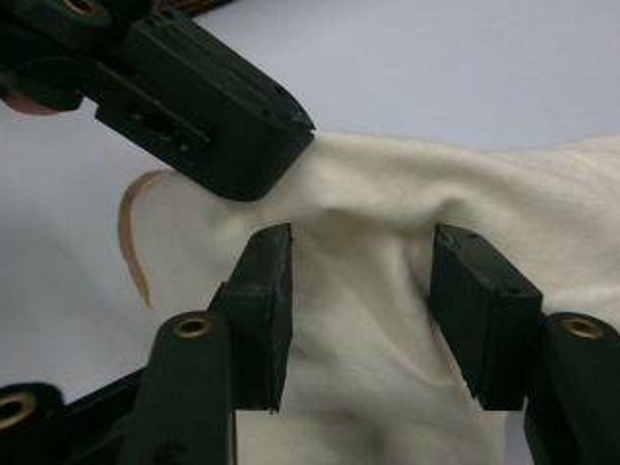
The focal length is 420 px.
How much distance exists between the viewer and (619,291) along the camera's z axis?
3.74 inches

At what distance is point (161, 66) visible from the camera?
83 mm

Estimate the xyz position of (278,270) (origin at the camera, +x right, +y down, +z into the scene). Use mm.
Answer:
(-6, 7, 79)

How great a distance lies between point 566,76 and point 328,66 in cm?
13.8

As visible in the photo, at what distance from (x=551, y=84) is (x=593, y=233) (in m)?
0.18

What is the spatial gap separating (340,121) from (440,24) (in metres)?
0.12

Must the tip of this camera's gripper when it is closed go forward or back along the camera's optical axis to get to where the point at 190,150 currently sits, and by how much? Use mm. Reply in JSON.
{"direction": "back", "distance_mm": 20}

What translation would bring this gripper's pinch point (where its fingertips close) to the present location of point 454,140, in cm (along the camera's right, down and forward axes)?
(5.8, -5.4, 9.5)

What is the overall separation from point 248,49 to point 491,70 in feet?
0.48

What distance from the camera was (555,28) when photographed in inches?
10.42

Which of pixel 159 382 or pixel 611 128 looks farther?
pixel 611 128

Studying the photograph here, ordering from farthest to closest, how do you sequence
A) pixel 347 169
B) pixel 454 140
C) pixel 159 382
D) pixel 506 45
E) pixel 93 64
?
1. pixel 506 45
2. pixel 454 140
3. pixel 347 169
4. pixel 93 64
5. pixel 159 382

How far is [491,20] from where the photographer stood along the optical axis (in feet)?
0.90

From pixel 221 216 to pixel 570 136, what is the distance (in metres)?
0.18

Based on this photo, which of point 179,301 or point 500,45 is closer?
point 179,301

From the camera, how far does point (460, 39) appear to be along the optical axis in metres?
0.26

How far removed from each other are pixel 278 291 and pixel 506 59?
9.47 inches

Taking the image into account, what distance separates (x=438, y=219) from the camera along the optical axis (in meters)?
0.10

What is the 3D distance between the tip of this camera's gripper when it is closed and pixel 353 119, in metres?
0.13

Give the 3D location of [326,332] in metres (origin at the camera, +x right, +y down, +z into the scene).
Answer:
(0.004, 0.024, 0.103)

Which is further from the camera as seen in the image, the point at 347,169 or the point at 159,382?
the point at 347,169

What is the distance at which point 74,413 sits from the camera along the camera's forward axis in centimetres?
6.1

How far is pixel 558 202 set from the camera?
95 millimetres

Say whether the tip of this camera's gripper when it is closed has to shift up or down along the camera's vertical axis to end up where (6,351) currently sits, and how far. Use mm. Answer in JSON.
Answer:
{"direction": "down", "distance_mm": 34}

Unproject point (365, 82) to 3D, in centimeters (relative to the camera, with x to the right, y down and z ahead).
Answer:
(3.2, -8.6, 23.8)

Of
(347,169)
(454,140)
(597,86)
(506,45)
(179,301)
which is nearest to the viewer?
(347,169)

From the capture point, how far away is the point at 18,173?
0.21 m
